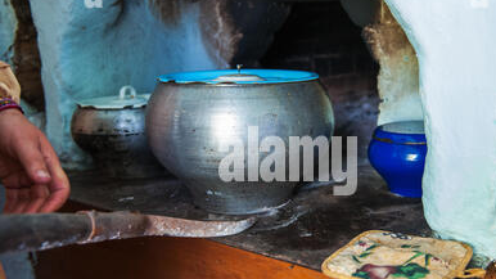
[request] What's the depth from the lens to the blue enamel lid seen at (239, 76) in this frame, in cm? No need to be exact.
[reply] 114
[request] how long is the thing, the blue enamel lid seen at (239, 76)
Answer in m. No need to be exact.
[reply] 0.25
